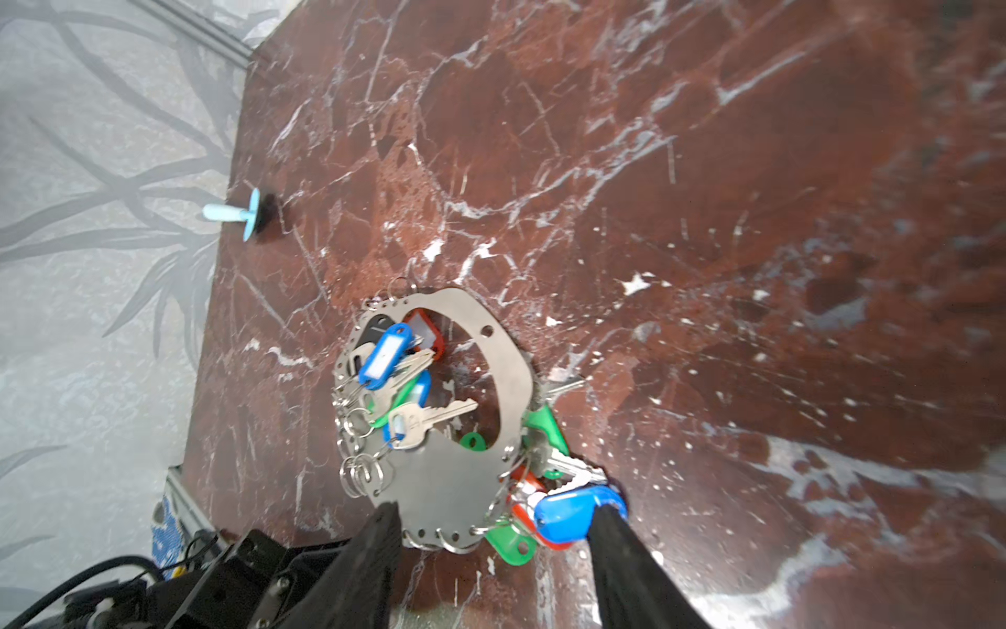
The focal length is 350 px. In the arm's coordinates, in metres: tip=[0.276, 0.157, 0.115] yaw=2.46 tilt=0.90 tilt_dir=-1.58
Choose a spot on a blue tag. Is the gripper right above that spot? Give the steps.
Blue tag: pixel (577, 509)
Where the gripper would land: (617, 457)
Error right in the picture ≈ -0.019 m
Error up in the picture ≈ -0.024 m
Picture right, in the arm's axes = (cos(yaw), sin(yaw)) = (cos(2.46), sin(2.46)) = (-0.777, 0.630)
Picture up, in the arm's axes = (-sin(yaw), cos(yaw)) = (-0.630, -0.777)
Move = error right · picture right + error up · picture up = -0.019 · (-0.777, 0.630) + (-0.024) · (-0.630, -0.777) = (0.030, 0.007) m
New position = tip + move = (0.276, 0.157) + (0.030, 0.007) = (0.306, 0.164) m
Length of the move = √(0.030² + 0.007²) = 0.031 m
Lined up (within 0.02 m)? 0.031 ≥ 0.02, so no
